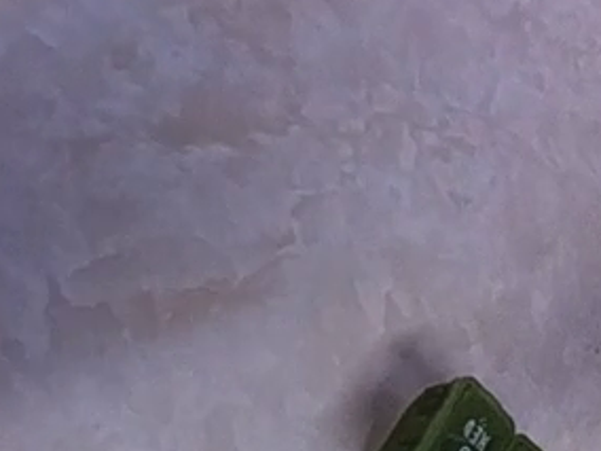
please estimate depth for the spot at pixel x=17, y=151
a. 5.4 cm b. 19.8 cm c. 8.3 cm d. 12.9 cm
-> b
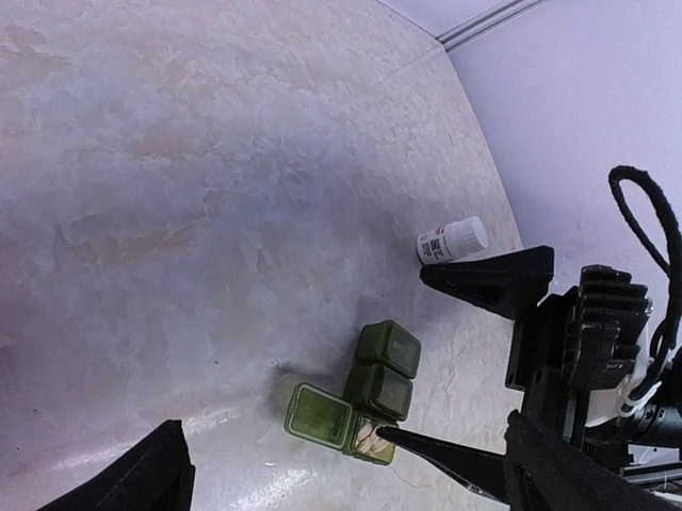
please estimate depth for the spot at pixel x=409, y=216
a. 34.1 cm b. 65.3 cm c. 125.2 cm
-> a
